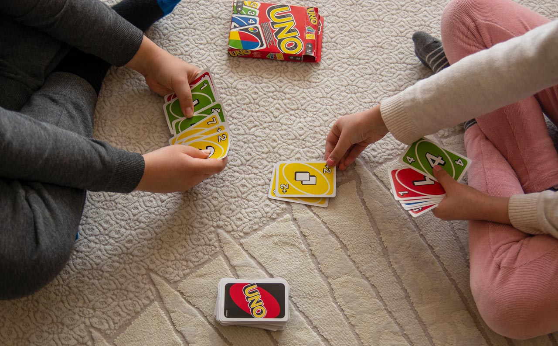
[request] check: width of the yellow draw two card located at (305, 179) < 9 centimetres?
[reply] yep
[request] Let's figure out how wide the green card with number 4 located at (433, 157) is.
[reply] 4.7 centimetres
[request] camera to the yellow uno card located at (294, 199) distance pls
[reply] 87.3 centimetres
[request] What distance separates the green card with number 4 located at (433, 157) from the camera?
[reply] 83.0 centimetres
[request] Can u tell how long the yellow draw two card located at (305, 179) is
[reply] 8.4 centimetres
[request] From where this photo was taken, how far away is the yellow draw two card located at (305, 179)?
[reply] 87.7 centimetres
